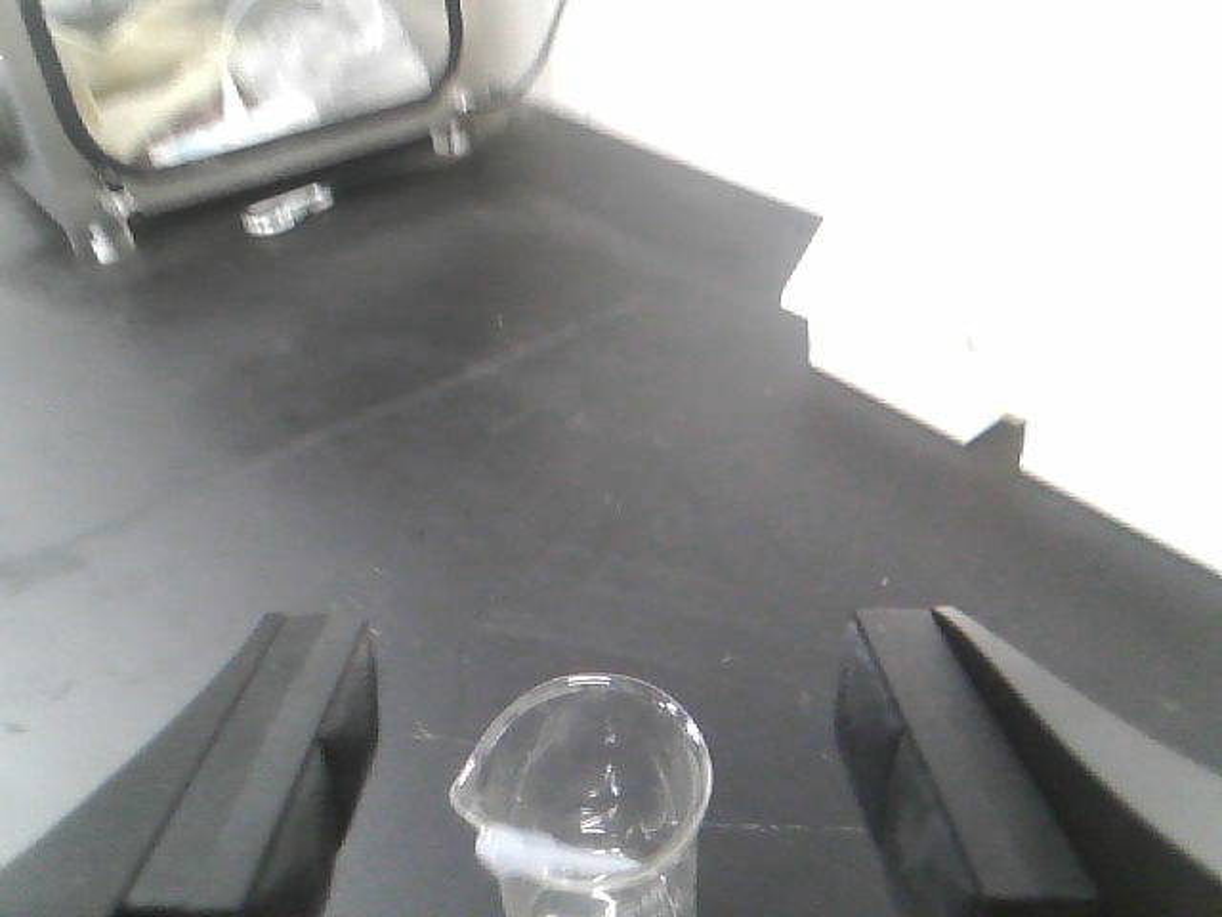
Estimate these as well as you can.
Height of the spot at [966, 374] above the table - 6.1cm
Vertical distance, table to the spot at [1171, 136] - 16.2cm
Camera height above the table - 36.8cm
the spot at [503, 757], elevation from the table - 9.4cm
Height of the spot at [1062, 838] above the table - 29.5cm
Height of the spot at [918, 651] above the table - 28.8cm
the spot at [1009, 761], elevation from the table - 29.2cm
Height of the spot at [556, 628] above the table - 0.0cm
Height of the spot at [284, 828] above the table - 29.6cm
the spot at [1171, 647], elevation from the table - 0.0cm
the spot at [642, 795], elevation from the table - 7.0cm
